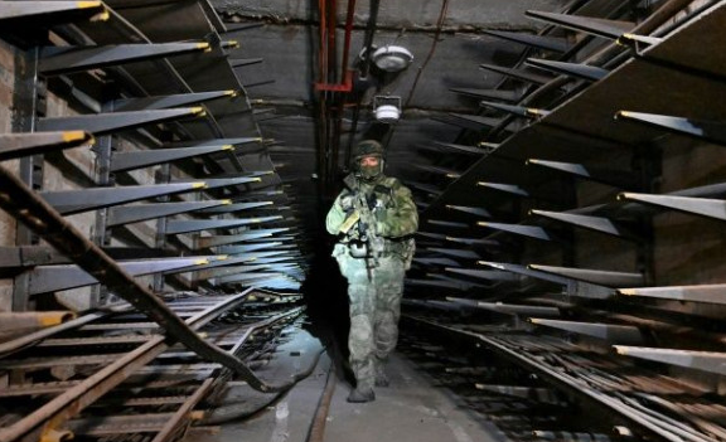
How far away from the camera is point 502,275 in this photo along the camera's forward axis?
4556mm

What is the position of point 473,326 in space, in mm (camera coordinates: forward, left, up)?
(4459, -968, -932)

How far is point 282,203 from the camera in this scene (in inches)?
250

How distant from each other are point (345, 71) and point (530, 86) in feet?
5.04

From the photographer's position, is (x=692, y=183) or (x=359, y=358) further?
(x=359, y=358)

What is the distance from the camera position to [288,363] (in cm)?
526

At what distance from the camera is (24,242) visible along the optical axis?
238 cm

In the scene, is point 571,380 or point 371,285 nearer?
point 571,380

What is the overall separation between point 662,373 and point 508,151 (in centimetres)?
159

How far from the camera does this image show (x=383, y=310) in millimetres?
4377

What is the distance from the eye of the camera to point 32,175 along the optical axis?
240 cm

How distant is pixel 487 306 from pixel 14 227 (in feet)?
8.60

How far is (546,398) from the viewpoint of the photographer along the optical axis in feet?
10.3

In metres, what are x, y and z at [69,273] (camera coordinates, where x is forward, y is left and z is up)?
(2.32, 1.35, -0.24)

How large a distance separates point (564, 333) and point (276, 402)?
85.9 inches

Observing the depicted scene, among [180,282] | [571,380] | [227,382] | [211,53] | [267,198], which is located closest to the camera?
[571,380]

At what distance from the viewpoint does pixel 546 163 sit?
2.94 meters

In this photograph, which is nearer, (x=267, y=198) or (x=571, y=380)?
(x=571, y=380)

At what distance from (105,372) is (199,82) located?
2432mm

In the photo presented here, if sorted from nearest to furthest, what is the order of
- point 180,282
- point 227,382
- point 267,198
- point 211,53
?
point 211,53
point 227,382
point 180,282
point 267,198

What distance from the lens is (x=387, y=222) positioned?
14.3 feet

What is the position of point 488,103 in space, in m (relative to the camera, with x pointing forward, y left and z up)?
(3.76, -0.92, 0.86)

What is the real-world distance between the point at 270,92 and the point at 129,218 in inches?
86.3
